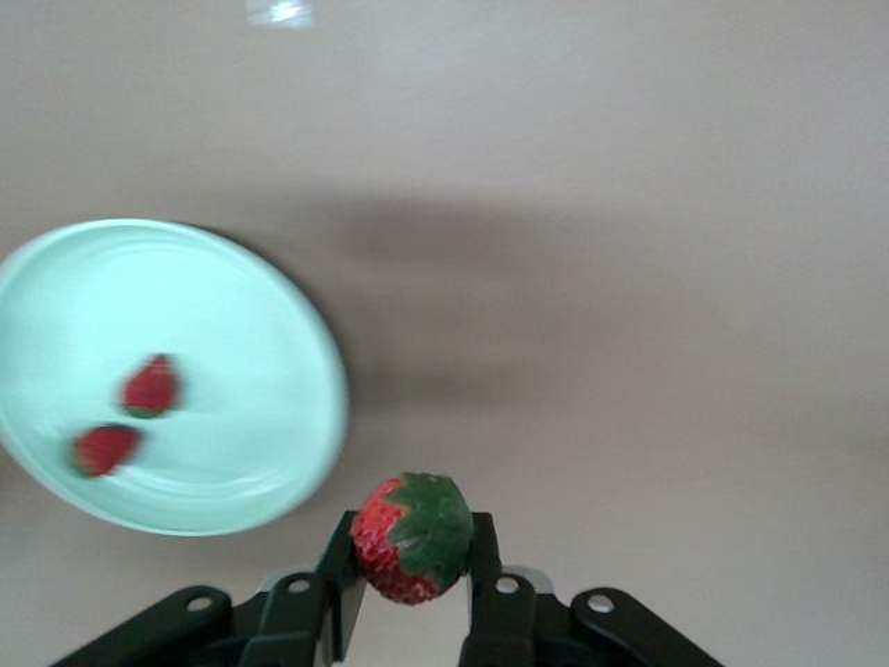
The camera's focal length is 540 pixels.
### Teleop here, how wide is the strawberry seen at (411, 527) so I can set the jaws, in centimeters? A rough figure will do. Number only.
3

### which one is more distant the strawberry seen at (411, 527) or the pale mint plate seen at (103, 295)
pale mint plate

